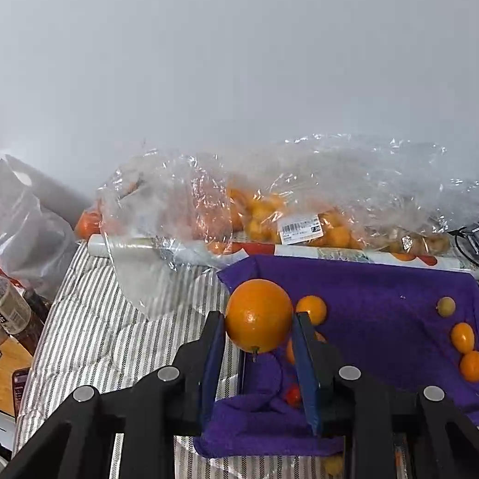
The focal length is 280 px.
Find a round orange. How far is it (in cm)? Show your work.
Pixel: (258, 321)
Edge pixels: (254, 352), (263, 279)
Size in pixels = √((263 − 254)² + (352 − 279)²) = 74 px
Physical size ≈ 3.2 cm
Distance from the camera = focal length × physical size / size in pixels = 280 × 3.2 / 74 = 12.1 cm
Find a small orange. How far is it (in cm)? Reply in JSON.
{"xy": [463, 336], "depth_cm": 26.5}
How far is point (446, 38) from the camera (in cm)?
26.3
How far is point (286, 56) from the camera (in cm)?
31.0
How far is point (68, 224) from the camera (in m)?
0.435
